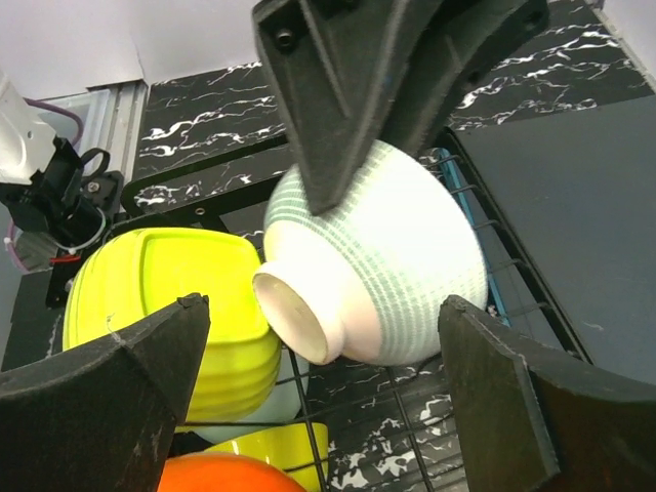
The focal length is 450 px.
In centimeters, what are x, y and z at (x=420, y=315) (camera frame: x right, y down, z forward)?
(3.2, 2.4, 15.3)

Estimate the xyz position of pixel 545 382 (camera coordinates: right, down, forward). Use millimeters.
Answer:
(37, 23, 73)

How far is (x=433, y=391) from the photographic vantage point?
1.360 feet

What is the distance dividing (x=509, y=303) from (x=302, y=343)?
28.5 cm

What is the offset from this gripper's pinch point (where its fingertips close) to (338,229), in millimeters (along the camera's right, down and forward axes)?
(6, -25, 6)

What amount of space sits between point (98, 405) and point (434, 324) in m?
0.109

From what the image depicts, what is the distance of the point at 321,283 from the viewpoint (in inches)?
6.31

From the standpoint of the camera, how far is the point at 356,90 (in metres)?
0.154

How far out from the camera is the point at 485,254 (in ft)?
1.413

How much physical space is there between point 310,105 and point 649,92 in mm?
602

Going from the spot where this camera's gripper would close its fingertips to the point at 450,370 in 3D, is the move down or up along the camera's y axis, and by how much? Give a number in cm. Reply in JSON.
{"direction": "down", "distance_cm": 1.8}

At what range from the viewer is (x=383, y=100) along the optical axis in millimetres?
151

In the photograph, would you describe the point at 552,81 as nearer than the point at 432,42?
No

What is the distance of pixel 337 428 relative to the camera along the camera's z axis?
411 mm

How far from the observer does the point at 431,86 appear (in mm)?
179

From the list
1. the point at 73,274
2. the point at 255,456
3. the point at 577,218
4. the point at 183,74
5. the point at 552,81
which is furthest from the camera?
the point at 183,74

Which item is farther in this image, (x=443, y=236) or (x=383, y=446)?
(x=383, y=446)

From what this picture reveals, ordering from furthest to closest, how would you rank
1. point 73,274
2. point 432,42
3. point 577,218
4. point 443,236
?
point 73,274
point 577,218
point 432,42
point 443,236

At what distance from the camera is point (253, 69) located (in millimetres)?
707

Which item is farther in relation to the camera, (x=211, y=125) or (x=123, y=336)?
(x=211, y=125)

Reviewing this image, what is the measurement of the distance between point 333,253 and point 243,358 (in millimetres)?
73

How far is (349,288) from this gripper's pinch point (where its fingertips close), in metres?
0.012

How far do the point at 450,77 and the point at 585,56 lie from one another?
57.6cm

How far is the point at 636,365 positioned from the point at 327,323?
0.333 m

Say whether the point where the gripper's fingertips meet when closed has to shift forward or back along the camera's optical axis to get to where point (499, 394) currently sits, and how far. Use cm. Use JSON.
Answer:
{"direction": "back", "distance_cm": 5.8}

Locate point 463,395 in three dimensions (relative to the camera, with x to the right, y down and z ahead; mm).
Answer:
(36, 40, 117)

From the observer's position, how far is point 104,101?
2.369 ft
